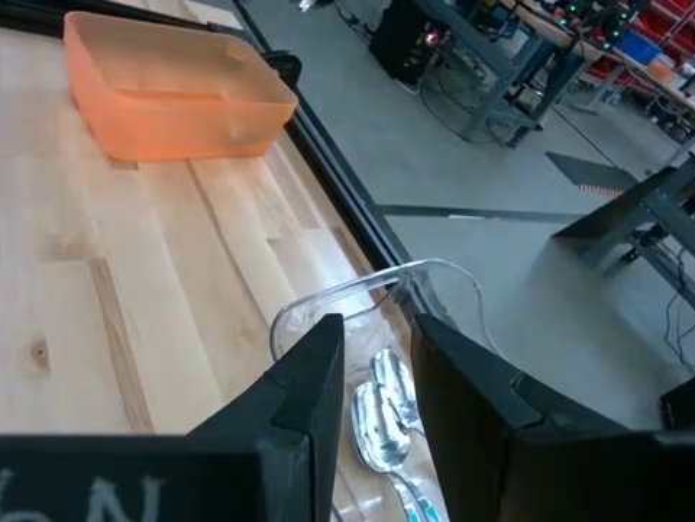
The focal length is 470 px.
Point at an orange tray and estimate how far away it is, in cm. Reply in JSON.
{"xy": [180, 70], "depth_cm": 50.3}
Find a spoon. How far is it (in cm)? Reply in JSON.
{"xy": [382, 441], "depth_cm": 31.7}
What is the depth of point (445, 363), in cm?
8.4
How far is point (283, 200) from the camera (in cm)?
46.2
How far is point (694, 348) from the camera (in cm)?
254.9
